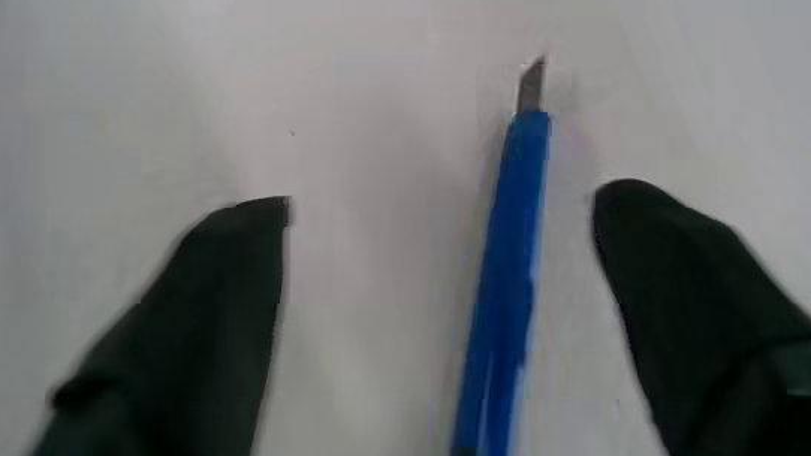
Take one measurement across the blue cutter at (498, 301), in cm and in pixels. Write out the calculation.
True size ≈ 1.2 cm
Endpoints: (477, 298), (533, 306)
Size in pixels = √((533 - 477)² + (306 - 298)²) = 57 px
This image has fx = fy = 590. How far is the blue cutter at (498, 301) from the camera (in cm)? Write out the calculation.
Distance from the camera = focal length × true size / size in pixels = 590 × 1.2 / 57 = 12.4 cm
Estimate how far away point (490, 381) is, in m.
0.12
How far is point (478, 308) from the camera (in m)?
0.13
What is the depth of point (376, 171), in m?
0.15
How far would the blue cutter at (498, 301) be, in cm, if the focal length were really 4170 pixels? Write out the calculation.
Distance from the camera = focal length × true size / size in pixels = 4170 × 1.2 / 57 = 87.8 cm
